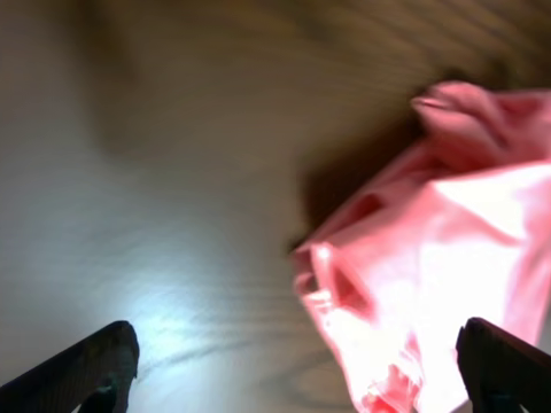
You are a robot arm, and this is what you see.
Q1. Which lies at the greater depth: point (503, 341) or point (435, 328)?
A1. Looks like point (435, 328).

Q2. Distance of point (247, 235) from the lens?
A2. Around 8.5 inches.

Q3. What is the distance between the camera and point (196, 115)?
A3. Around 7.4 inches.

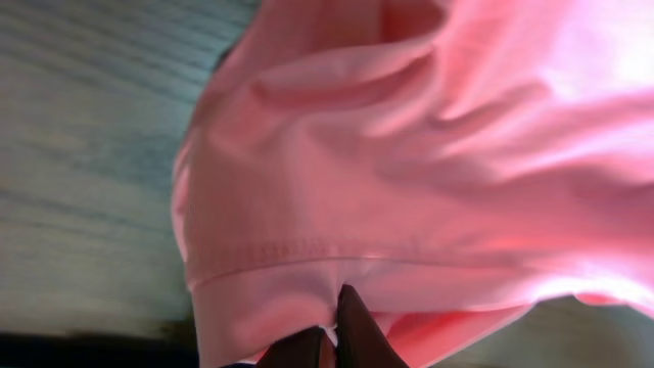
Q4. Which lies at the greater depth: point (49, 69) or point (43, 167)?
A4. Looks like point (43, 167).

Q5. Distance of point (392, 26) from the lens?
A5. Around 4.9 inches.

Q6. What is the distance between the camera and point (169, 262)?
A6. Around 7.7 inches.

